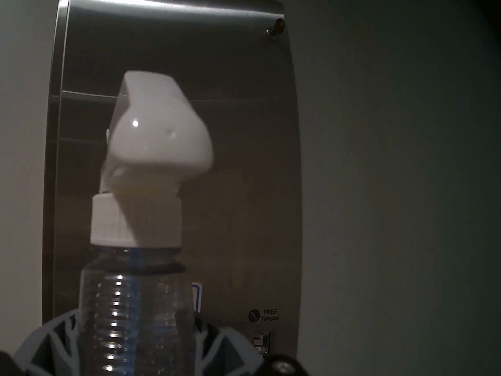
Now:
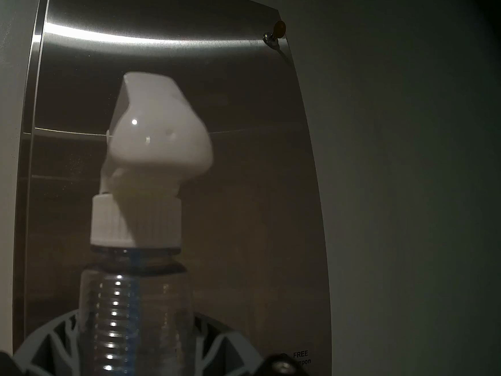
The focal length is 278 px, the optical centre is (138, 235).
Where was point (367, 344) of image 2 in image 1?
[341, 313]
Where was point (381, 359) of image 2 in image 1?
[354, 328]
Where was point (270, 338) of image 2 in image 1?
[244, 296]
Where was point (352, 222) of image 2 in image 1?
[337, 203]
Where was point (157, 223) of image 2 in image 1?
moved
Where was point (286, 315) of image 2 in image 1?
[260, 279]
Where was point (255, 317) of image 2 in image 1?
[233, 278]
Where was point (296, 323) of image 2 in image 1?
[268, 285]
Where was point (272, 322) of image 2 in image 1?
[247, 283]
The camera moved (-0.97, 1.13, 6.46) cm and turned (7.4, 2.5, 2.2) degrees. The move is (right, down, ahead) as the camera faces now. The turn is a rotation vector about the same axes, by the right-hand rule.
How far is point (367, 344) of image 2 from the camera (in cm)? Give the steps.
Match in image 1: (341, 313)
Lens distortion: too large to triangulate
Depth ≈ 35.3 cm
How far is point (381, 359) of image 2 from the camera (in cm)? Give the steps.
Match in image 1: (354, 328)
Lens distortion: too large to triangulate
Depth ≈ 35.7 cm
